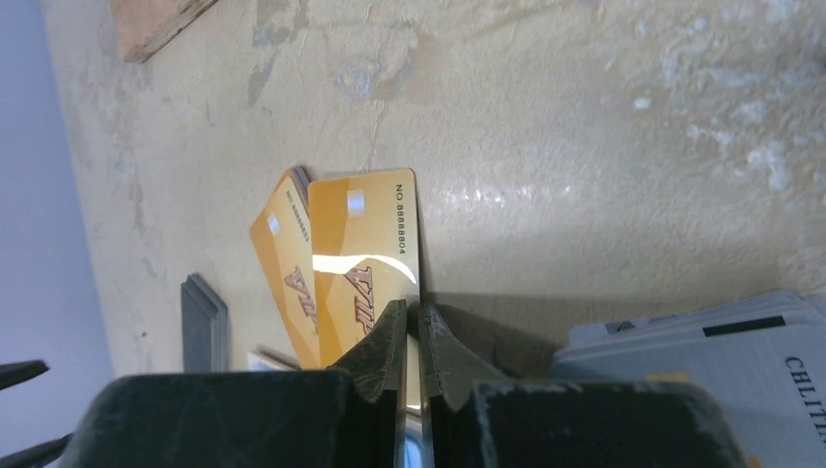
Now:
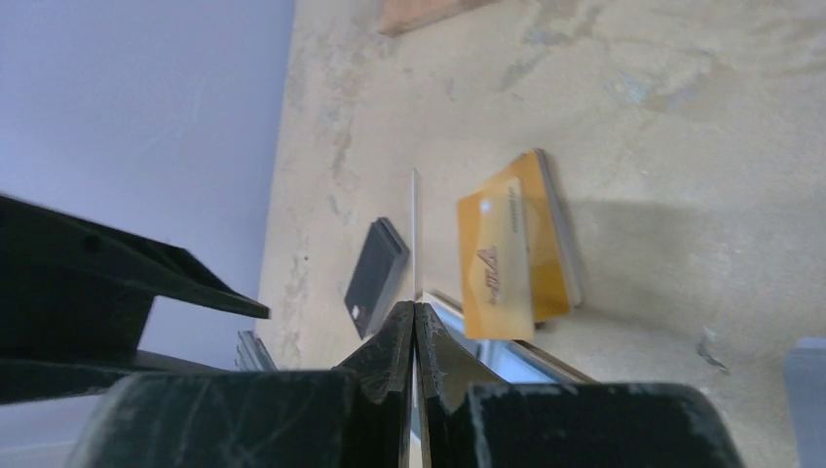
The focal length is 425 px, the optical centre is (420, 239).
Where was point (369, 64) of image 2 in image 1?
[132, 100]
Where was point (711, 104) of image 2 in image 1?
[429, 82]
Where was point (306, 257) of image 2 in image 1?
[144, 333]
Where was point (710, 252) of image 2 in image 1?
[473, 249]
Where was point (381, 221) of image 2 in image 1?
[191, 279]
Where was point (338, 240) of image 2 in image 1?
[164, 307]
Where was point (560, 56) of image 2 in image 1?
[289, 54]
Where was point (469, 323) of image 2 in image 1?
hidden
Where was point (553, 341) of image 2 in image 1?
hidden
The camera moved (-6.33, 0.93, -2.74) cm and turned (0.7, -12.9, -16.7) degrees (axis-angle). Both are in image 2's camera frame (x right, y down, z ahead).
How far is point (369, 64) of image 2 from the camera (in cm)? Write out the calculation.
Match in image 1: (132, 100)
Lens distortion: small
With the camera's turn undone = (132, 100) rotated by (-0.7, 12.9, 16.7) degrees = (298, 64)
Shift in x = 298 - 369 = -71 px
Pixels from centre = 298 - 420 = -122 px
Depth = (focal length × move right - pixels from centre × move ahead) / shift = (425 × (-6.33) - (-122) × (-2.74)) / (-71) = (-2690.25 - 334.28) / (-71) = -3024.53 / (-71) = 42.6 cm
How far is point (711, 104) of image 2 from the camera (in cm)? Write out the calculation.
Match in image 1: (429, 82)
Lens distortion: small
With the camera's turn undone = (429, 82) rotated by (-0.7, 12.9, 16.7) degrees = (572, 105)
Shift in x = 572 - 711 = -139 px
Pixels from centre = 572 - 420 = 152 px
Depth = (focal length × move right - pixels from centre × move ahead) / shift = (425 × (-6.33) - 152 × (-2.74)) / (-139) = (-2690.25 - (-416.48)) / (-139) = -2273.77 / (-139) = 16.4 cm
